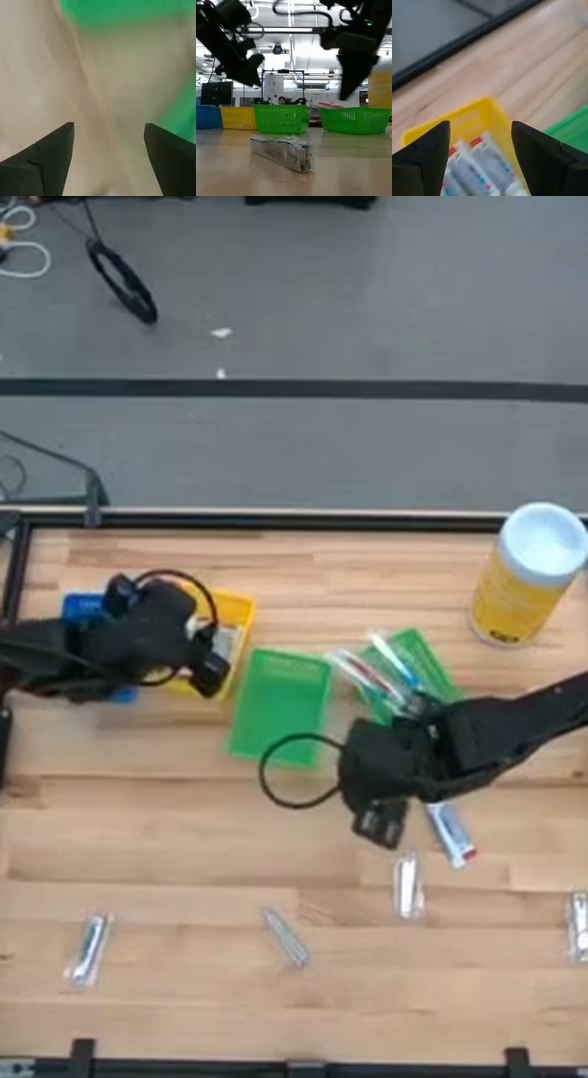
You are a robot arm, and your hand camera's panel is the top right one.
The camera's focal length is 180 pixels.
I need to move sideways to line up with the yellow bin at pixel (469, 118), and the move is 5 mm to the left.
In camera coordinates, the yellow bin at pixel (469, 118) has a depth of 221 mm.
